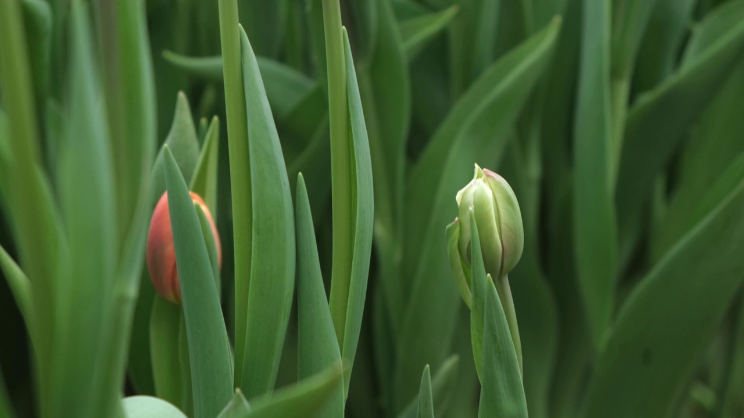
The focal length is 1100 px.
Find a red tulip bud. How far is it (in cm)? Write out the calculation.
Pixel: (167, 248)
Opposite edges: (161, 294), (190, 192)
Apparent size = sqrt((190 - 161)**2 + (294 - 192)**2) = 106 px
True size ~ 4.7 cm
Distance from the camera = focal length * true size / apparent size = 1100 * 4.7 / 106 = 48.8 cm
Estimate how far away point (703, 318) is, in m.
0.71
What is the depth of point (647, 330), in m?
0.72
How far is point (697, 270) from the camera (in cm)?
68.6
